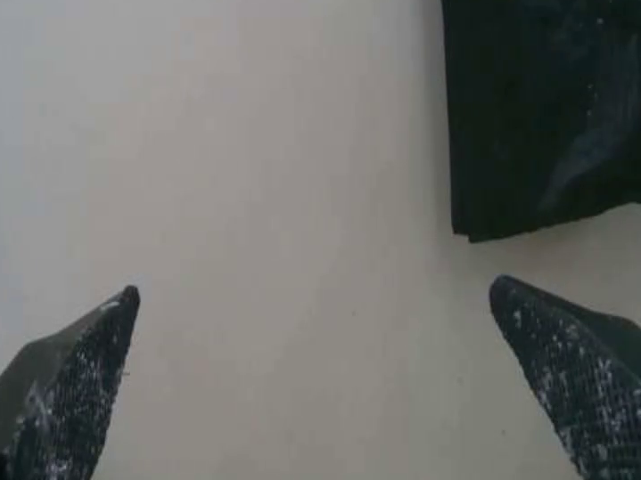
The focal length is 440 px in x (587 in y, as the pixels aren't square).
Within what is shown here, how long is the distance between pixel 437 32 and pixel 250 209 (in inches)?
8.55

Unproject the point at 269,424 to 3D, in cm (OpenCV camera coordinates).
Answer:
(-6.8, 18.5, 57.5)

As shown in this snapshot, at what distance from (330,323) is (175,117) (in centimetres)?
24.7

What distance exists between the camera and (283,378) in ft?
1.797

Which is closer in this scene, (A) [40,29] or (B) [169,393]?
(A) [40,29]

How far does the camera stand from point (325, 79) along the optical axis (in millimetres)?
409

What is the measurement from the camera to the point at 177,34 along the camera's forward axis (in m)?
0.395

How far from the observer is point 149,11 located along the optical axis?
0.388 metres

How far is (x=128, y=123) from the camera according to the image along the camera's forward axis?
423 mm

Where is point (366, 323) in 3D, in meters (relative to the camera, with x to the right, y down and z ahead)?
(0.054, 0.075, 0.524)

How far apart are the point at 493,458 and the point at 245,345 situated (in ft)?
1.170

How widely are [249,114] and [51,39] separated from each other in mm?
197

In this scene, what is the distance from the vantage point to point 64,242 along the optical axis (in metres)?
0.470

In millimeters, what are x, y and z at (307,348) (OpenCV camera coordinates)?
(-17, 100, 533)

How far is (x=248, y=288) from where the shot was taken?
49.6cm

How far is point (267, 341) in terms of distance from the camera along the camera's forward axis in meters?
0.527

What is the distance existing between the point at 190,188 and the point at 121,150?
75 mm

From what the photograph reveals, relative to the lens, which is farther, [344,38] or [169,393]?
[169,393]

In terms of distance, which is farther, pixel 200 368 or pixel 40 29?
pixel 200 368

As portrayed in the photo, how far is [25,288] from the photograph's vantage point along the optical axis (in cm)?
49.2

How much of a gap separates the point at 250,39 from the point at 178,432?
404 millimetres
